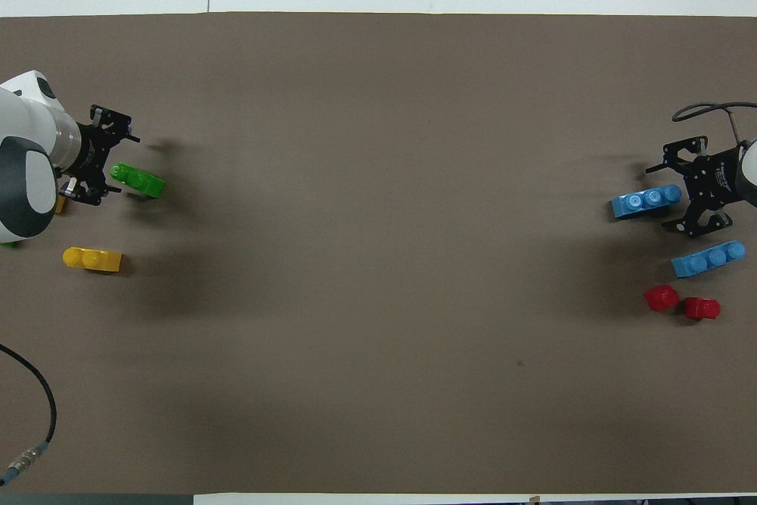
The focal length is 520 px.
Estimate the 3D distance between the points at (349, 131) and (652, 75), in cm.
52.7
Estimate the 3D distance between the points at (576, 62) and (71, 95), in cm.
86.7
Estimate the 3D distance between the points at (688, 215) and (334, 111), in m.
0.593
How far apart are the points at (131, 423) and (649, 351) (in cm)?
83.3
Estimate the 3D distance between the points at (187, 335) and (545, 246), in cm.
59.7
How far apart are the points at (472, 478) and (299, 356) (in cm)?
33.5
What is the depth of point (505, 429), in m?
0.819
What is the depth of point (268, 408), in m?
0.827
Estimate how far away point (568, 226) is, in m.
0.856
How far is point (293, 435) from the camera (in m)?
0.819
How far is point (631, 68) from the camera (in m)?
0.887
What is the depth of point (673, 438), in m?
0.816
